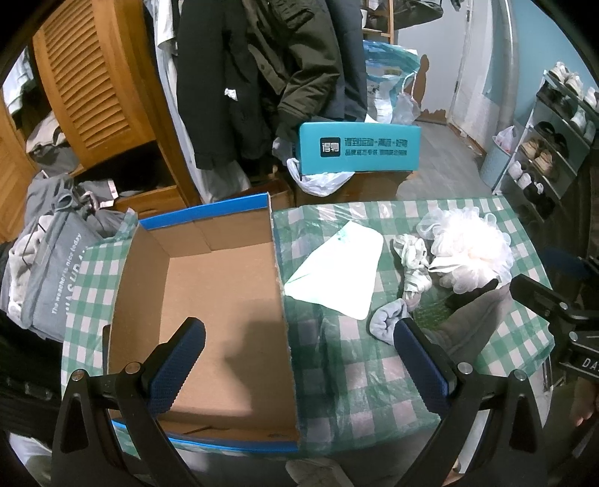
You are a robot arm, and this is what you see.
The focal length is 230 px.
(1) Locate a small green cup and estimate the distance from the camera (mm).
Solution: This photo doesn't show any small green cup.
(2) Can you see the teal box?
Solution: Yes
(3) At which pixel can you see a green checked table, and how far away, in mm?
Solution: (x=356, y=378), 262 mm
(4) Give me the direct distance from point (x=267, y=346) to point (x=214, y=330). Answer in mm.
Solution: 86 mm
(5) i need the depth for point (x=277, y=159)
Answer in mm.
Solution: 894 mm
